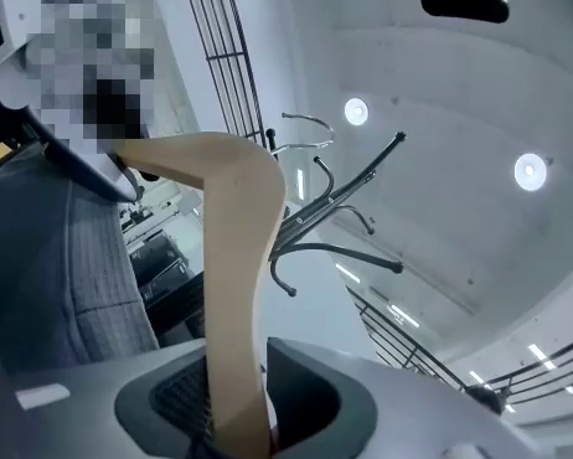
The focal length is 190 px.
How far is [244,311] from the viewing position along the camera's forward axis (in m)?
0.08

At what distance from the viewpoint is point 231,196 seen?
99 millimetres

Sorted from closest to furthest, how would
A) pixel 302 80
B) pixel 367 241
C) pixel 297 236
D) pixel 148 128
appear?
pixel 148 128, pixel 297 236, pixel 302 80, pixel 367 241

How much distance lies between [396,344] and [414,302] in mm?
2170

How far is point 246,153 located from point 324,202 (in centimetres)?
32.8

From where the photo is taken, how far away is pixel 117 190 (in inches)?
3.93

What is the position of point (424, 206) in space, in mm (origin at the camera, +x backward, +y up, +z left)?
(-4150, 595, -3356)

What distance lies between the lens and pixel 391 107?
11.039ft

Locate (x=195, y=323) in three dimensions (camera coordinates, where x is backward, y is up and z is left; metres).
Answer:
(-0.952, -0.565, 0.538)

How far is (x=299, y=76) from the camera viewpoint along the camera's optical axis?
12.443ft

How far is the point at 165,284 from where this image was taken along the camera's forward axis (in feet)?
6.79

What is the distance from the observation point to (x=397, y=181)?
14.265ft

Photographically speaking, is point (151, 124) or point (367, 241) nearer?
point (151, 124)

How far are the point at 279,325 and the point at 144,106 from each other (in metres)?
2.51

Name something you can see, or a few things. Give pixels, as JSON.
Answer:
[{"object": "hanger", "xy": [238, 293]}]

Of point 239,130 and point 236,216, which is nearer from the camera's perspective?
point 236,216

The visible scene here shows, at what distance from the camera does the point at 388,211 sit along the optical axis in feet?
16.19

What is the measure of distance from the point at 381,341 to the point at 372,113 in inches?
193.86
